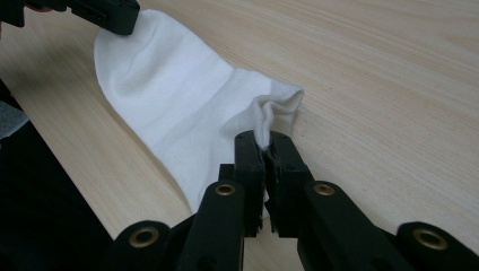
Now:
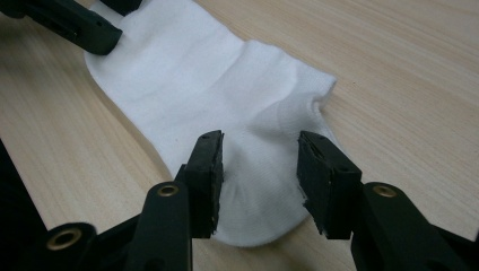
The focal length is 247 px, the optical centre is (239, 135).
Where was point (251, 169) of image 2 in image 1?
hidden
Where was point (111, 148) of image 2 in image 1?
[143, 160]
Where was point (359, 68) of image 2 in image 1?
[335, 75]
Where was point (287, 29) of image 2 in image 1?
[274, 48]
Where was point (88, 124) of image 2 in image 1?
[123, 143]
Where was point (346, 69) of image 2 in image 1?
[324, 77]
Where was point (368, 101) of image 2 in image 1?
[343, 102]
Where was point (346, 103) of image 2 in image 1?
[325, 105]
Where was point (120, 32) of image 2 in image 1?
moved
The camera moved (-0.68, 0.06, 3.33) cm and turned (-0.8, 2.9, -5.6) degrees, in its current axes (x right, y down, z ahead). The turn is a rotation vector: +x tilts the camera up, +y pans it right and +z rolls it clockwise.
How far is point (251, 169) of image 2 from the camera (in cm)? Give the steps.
Match in image 1: hidden, so can't triangulate
Depth ≈ 9.6 cm
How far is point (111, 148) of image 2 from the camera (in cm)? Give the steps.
Match in image 1: (143, 160)
Lens distortion: small
With the camera's turn undone = (143, 160) rotated by (0.8, -2.9, 5.6) degrees = (127, 147)
Shift in x = 127 − 111 = 16 px
Pixels from centre = 127 − 239 = -112 px
Depth = (focal length × move right − pixels from centre × move ahead) / shift = (247 × (-0.68) − (-112) × 3.33) / 16 = (-167.96 − (-372.96)) / 16 = 205 / 16 = 12.8 cm
